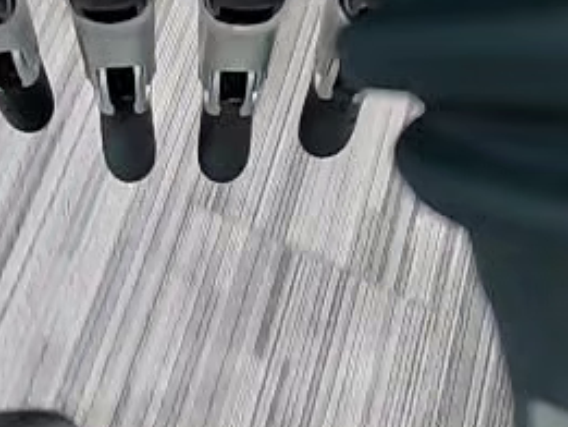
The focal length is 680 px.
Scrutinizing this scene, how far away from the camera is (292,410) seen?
2.026 feet

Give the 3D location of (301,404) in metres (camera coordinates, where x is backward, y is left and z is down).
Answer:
(-0.623, -0.016, 0.178)

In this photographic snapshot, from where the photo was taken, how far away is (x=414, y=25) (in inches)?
2.88

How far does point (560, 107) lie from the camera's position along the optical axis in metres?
0.068

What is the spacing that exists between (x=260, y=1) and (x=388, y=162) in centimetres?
61.3

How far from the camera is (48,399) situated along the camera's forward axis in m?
0.525

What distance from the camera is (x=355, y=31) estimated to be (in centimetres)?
8.0

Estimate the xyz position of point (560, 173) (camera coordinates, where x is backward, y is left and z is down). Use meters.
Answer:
(-0.073, -0.027, -0.004)

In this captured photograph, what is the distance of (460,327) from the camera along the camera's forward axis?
729 mm

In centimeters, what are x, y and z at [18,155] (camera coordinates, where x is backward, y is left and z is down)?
(-57.5, 23.1, -5.1)

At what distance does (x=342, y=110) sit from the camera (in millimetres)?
190

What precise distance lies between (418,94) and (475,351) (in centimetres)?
69.3

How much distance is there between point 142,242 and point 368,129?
286mm

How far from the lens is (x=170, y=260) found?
60.9cm

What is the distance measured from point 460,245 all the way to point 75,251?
1.356 ft

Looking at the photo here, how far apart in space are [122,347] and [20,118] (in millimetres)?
419

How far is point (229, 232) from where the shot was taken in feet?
2.112

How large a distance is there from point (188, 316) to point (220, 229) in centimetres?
9.1
